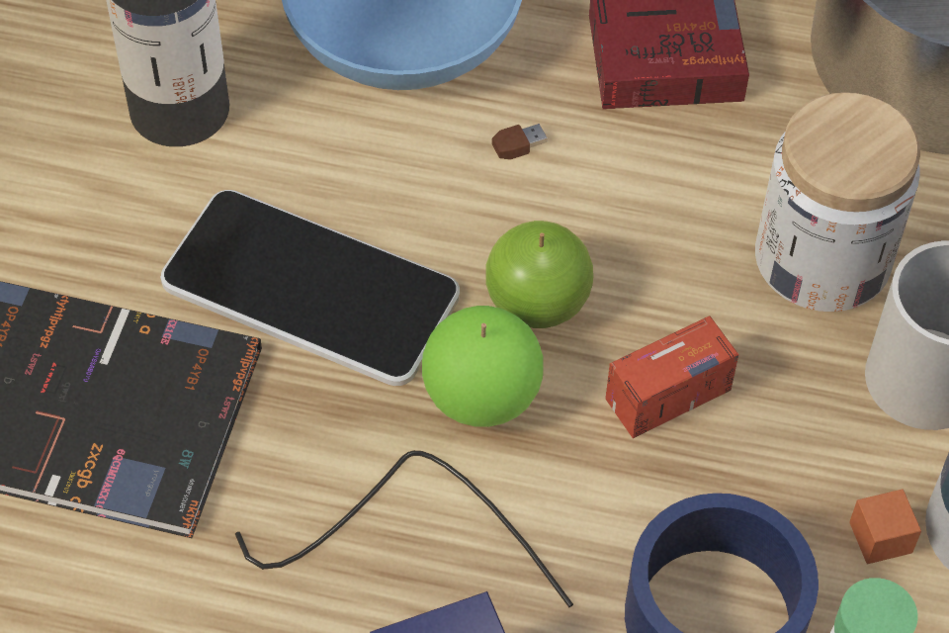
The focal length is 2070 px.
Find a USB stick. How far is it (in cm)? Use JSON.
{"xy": [517, 140], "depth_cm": 121.6}
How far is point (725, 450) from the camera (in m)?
1.113
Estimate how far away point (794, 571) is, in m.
1.035
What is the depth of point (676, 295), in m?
1.169
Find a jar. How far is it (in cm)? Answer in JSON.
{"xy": [837, 202], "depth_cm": 107.9}
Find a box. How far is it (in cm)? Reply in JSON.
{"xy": [671, 376], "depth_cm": 109.4}
